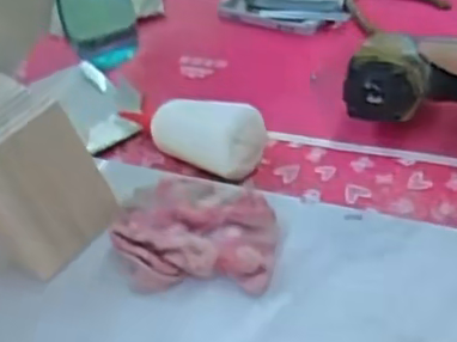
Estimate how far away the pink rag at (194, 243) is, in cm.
55.5
